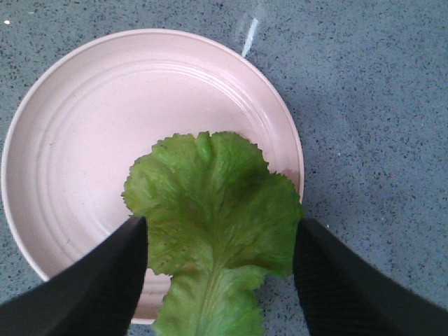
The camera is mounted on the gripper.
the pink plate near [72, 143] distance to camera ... 24.3 cm
